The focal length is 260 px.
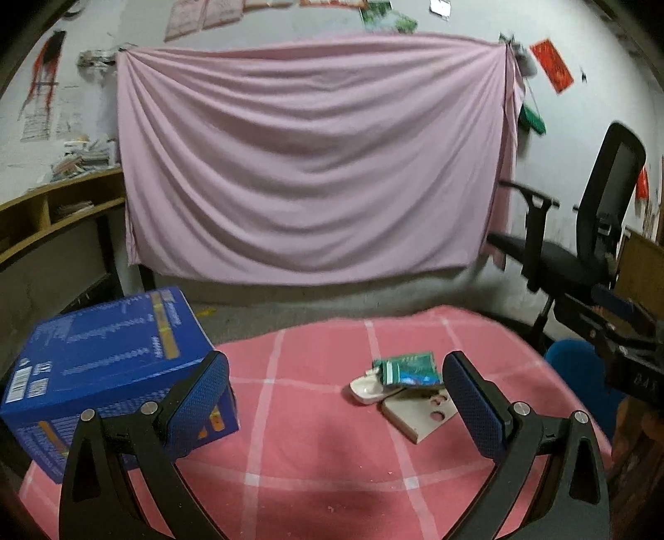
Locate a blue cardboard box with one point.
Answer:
(112, 370)

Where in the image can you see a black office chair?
[581,233]

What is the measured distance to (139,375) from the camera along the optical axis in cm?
10.1

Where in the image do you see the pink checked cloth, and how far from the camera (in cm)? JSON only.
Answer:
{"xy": [316, 436], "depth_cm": 15.8}

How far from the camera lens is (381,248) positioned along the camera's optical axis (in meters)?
1.024

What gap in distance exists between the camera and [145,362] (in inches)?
4.37

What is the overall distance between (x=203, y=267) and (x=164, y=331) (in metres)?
0.915

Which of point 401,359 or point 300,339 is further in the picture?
point 300,339

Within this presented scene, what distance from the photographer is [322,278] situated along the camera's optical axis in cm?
105.5

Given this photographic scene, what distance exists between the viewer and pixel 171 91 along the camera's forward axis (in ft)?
2.087

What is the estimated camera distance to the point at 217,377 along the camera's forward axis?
0.302ft

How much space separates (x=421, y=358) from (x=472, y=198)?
979 mm

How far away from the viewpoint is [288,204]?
91.6cm

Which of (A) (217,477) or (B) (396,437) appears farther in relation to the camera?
(B) (396,437)

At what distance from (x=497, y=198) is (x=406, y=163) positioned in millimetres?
456

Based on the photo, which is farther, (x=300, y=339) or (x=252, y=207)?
(x=252, y=207)

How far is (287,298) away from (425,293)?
0.649 meters

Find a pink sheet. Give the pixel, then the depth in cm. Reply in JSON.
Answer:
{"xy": [307, 158], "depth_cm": 85.0}

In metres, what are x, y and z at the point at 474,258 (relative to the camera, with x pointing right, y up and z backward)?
(0.662, 0.105, -1.067)

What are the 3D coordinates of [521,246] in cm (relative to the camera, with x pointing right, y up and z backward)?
(57.6, 10.5, -62.3)

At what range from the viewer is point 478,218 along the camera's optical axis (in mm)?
987
